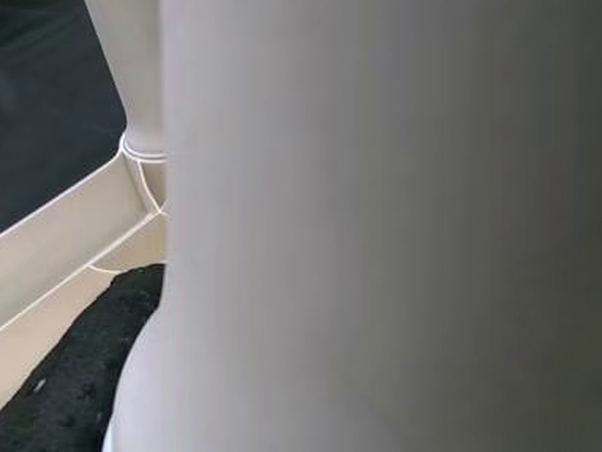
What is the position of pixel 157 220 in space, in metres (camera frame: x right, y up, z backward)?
(-0.070, 0.003, -0.315)

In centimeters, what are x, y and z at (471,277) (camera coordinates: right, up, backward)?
(1.5, -0.5, -5.6)

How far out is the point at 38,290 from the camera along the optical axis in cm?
29.5

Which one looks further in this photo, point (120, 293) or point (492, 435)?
point (120, 293)

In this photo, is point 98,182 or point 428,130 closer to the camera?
point 428,130

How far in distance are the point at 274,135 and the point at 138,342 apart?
0.100 ft

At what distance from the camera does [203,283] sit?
0.220 ft

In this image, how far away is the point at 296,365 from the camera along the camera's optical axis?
0.063 m

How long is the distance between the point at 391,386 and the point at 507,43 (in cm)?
3.2

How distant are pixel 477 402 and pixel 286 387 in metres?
0.018

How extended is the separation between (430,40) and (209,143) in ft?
0.076

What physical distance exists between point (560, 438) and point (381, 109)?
36 mm

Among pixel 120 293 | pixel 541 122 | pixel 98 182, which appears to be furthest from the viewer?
pixel 98 182

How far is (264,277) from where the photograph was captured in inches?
2.45

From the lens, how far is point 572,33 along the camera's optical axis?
0.051 meters

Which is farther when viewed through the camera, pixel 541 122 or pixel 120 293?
pixel 120 293

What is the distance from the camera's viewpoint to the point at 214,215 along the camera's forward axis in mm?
64

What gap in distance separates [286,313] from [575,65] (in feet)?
0.110

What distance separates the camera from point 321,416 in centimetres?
6.3

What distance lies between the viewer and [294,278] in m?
0.061

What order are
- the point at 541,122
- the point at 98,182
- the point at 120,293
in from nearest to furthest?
the point at 541,122 < the point at 120,293 < the point at 98,182

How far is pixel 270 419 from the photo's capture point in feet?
0.210

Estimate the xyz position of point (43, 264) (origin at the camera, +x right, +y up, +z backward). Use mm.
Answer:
(-120, -18, -299)
